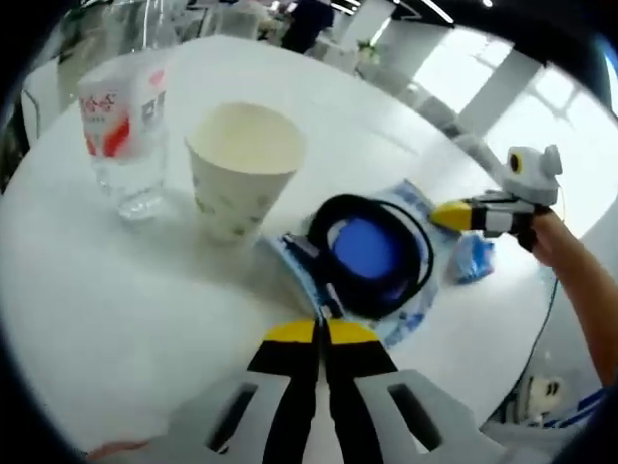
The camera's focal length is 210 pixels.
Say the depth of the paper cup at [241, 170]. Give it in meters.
0.090
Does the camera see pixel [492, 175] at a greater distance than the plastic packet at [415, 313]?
Yes.
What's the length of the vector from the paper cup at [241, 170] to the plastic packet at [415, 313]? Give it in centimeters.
18.0
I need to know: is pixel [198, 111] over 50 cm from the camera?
No.
